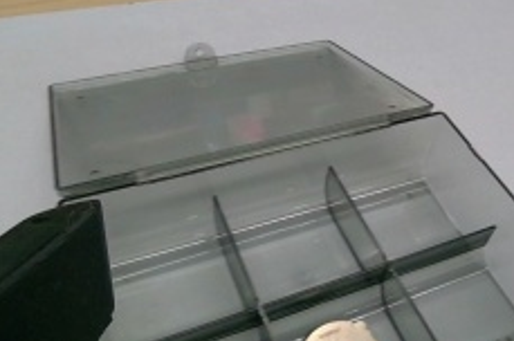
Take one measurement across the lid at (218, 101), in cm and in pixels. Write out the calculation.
Actual span: about 18.2 cm
Edges: (55, 141), (370, 65)
Span in the image = sqrt((370 - 55)^2 + (141 - 65)^2) = 324 px
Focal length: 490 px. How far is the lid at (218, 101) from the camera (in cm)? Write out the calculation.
Distance = focal length * actual span / span in the image = 490 * 18.2 / 324 = 27.5 cm
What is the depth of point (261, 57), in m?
0.322
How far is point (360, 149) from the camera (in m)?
0.243
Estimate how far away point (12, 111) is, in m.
0.272
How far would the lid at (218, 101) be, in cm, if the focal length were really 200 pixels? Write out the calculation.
Distance = focal length * actual span / span in the image = 200 * 18.2 / 324 = 11.2 cm
